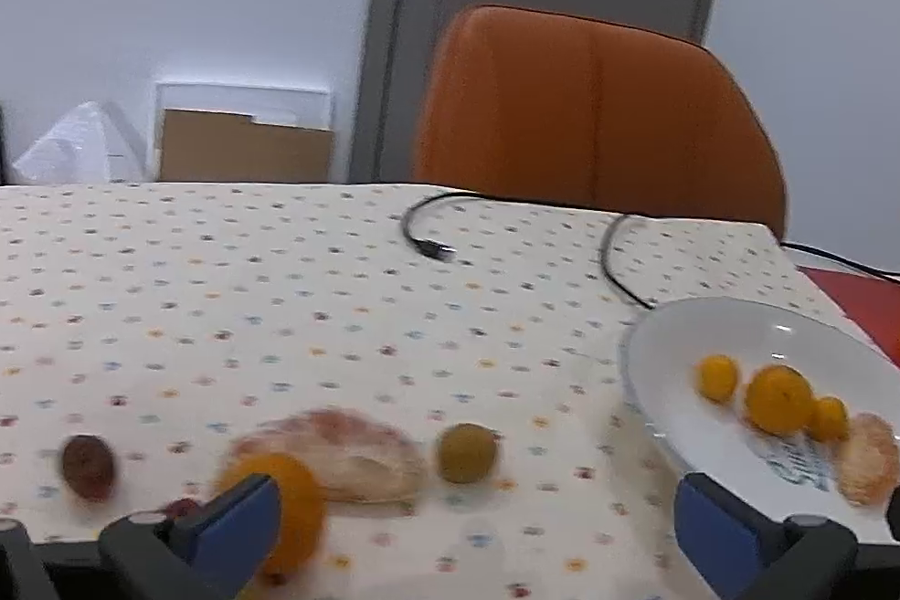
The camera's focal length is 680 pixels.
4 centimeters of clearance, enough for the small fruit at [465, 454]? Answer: yep
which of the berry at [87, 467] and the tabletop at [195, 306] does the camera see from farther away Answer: the tabletop
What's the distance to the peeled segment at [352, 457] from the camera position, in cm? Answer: 26 centimeters
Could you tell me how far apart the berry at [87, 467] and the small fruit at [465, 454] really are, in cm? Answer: 15 centimeters
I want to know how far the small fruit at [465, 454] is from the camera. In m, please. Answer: 0.27 meters
